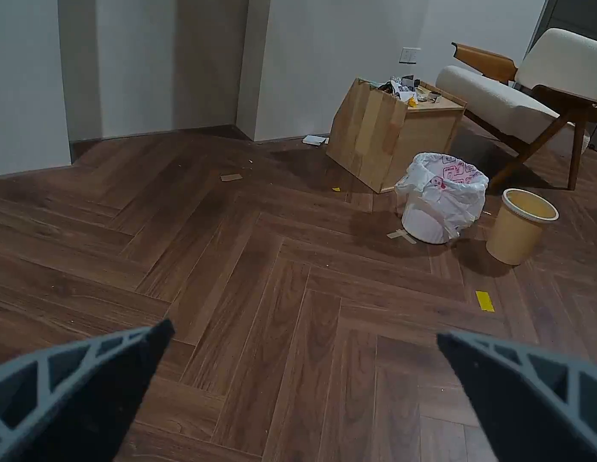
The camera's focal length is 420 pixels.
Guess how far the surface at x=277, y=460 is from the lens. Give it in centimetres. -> 79.5
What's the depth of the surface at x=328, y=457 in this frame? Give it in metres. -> 0.815
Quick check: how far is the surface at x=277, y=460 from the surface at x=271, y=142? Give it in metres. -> 1.453
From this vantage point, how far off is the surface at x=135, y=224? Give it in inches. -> 50.9
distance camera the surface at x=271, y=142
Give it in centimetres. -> 196.0
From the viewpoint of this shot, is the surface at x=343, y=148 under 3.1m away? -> Yes.
